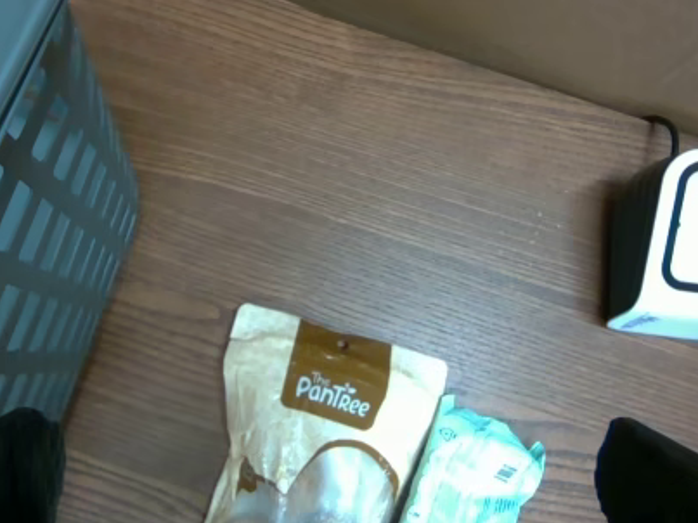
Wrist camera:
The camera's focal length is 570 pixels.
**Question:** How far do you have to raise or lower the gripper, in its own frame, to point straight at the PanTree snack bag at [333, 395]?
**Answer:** Down 7.0 in.

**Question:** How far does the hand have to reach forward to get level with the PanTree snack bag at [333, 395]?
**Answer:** About 8.5 in.

